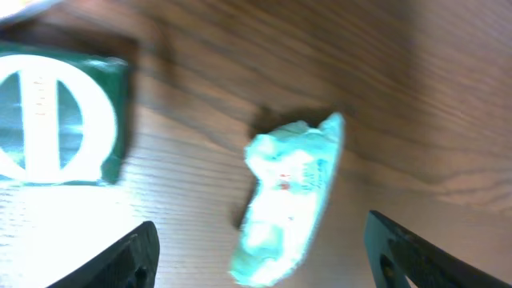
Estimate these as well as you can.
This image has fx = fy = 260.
[request] How close are the fingertips to the dark green packet @ (65,88), distance-wise (inches)? Round it. Leave out the unit.
[reply] 4
